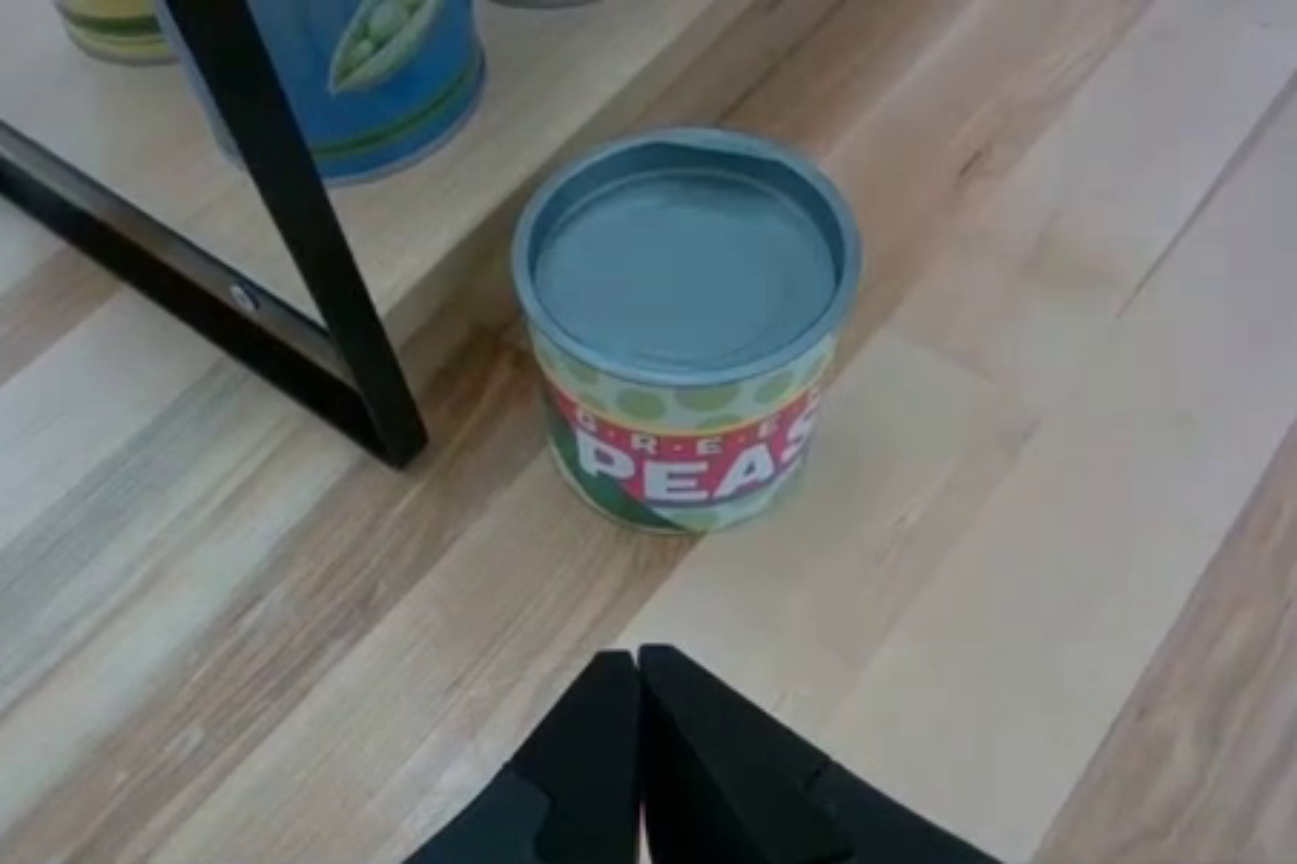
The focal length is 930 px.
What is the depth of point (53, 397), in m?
0.247
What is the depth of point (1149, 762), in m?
0.175
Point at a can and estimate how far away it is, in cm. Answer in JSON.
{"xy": [687, 245], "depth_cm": 18.1}
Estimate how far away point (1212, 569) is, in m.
0.191
